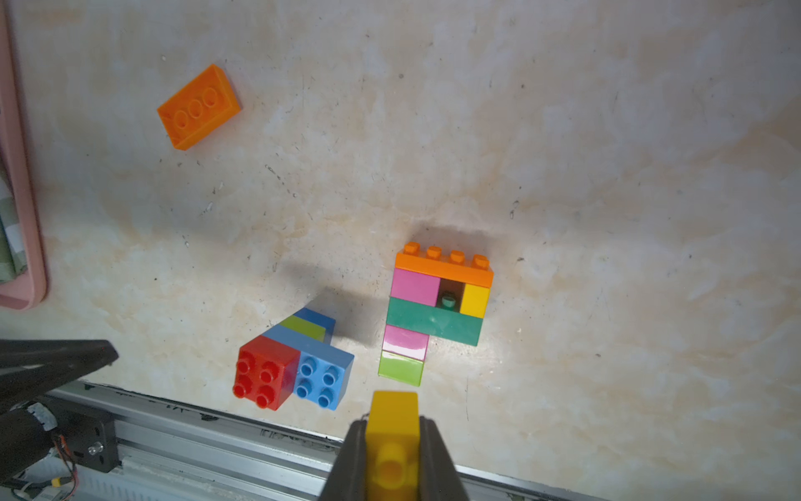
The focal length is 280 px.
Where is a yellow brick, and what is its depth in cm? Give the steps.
Pixel: (477, 294)
Opposite edges: (471, 315), (478, 286)
Apparent size = sqrt((478 - 471)^2 + (315 - 286)^2) = 30 px
Actual size: about 1.8 cm
Distance = focal length * actual size / apparent size = 280 * 1.8 / 30 = 16.8 cm
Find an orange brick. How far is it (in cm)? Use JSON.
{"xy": [204, 105], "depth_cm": 21.5}
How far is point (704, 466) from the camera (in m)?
0.20
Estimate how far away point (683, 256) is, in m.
0.18
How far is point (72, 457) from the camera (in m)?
0.32
